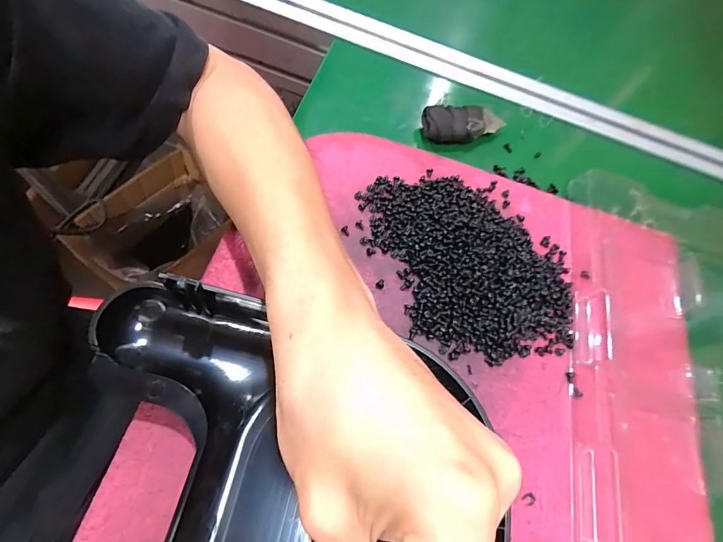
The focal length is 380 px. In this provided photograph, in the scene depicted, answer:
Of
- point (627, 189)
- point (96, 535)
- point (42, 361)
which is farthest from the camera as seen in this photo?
point (627, 189)

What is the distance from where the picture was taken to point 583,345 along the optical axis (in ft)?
0.83

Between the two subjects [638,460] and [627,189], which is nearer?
[638,460]

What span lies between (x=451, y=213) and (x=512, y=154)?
0.344 ft

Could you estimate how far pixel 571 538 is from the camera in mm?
208

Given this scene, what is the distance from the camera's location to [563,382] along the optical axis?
24.3cm

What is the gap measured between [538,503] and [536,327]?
0.10m

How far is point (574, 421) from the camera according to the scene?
0.766 feet

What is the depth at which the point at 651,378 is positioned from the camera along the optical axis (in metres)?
0.25

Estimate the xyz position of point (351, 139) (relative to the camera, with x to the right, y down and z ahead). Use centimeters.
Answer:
(-0.8, -10.0, 29.1)

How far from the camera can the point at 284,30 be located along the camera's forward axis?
355 millimetres

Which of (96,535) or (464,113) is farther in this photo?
(464,113)

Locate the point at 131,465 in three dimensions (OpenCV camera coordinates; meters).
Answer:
(-0.113, 0.095, 0.187)

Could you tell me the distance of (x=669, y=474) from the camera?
23.1 centimetres

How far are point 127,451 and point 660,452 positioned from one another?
1.000ft

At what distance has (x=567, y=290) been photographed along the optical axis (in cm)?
26.7

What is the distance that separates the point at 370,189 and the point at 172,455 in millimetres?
199

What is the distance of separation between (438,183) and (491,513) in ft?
0.73

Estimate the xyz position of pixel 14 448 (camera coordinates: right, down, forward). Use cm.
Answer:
(-25.6, 13.1, 28.1)

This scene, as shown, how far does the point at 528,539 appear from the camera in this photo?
20.6 cm

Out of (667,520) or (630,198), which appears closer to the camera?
(667,520)

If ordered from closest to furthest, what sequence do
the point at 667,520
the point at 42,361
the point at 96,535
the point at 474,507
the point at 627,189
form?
the point at 474,507, the point at 96,535, the point at 667,520, the point at 42,361, the point at 627,189

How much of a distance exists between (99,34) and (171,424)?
216 millimetres
